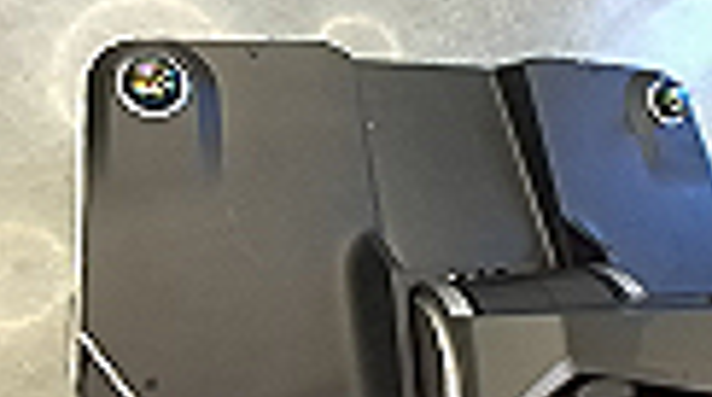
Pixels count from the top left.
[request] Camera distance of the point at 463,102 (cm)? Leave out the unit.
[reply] 57.9
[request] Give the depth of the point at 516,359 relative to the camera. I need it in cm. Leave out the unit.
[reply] 30.9
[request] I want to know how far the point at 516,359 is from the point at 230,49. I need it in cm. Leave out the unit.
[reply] 34.9
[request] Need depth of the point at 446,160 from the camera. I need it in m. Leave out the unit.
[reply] 0.537
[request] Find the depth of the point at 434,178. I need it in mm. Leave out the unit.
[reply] 525
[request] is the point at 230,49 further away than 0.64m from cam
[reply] No.
